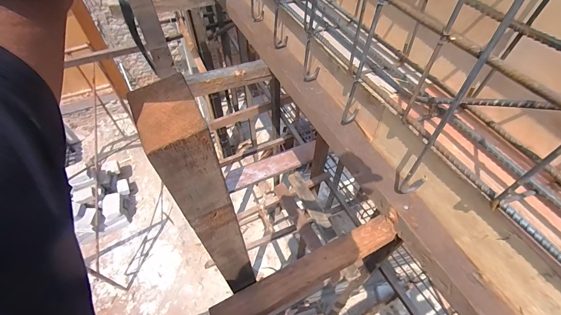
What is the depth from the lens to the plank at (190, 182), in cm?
32.7
